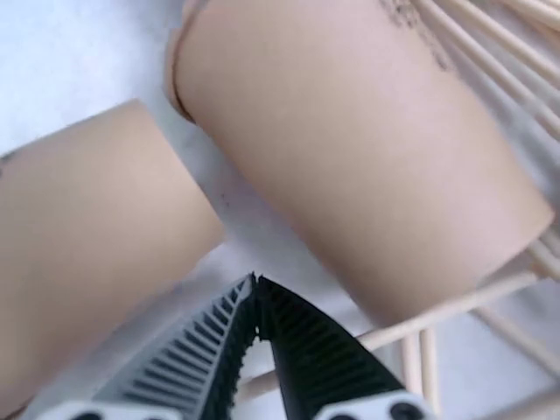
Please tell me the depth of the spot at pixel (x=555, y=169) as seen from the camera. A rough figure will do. About 5 inches.
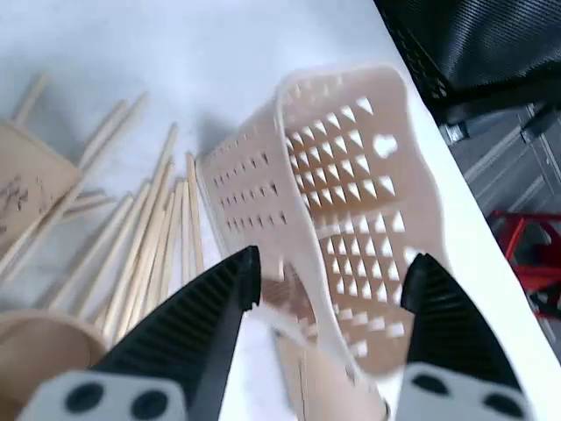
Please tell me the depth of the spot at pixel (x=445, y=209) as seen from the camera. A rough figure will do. About 16 inches.
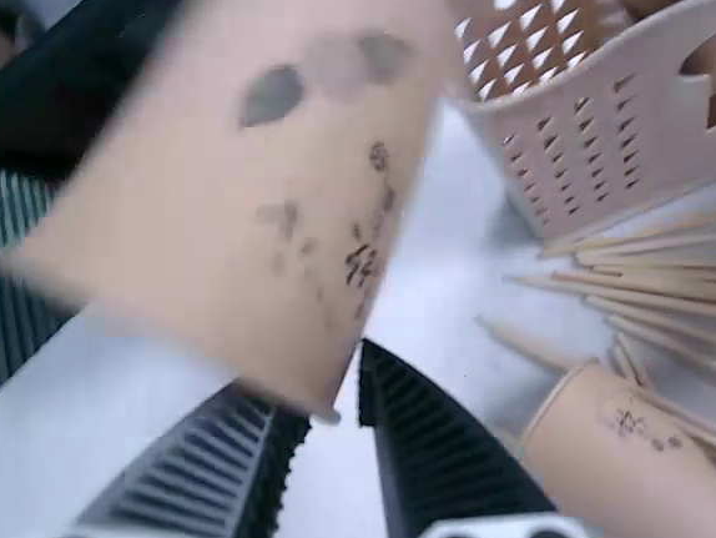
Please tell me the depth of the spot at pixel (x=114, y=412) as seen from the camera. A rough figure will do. About 19 inches.
